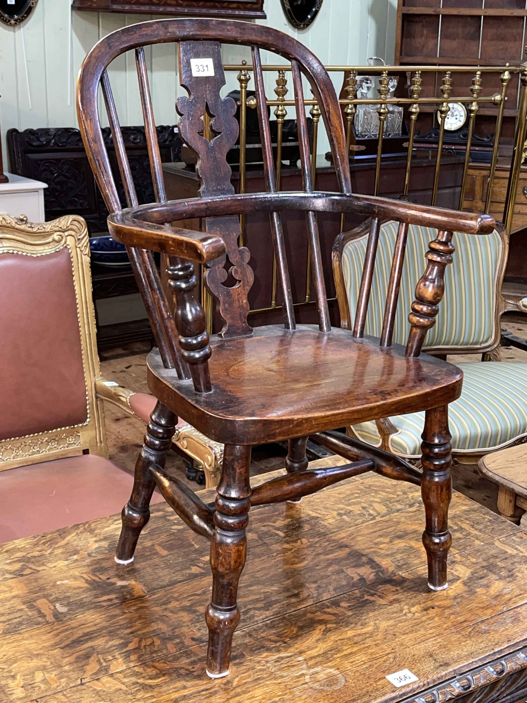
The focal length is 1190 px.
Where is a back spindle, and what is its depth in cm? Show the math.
Position in the image: (145, 256)
Edges: (104, 71), (178, 377)
Size in pixels = √((178 − 104)² + (377 − 71)²) = 315 px
True size ≈ 44.8 cm
Distance from the camera = focal length × true size / size in pixels = 1190 × 44.8 / 315 = 169.2 cm
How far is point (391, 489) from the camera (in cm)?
208.2
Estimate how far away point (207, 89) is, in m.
1.90
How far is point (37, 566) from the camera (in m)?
1.80
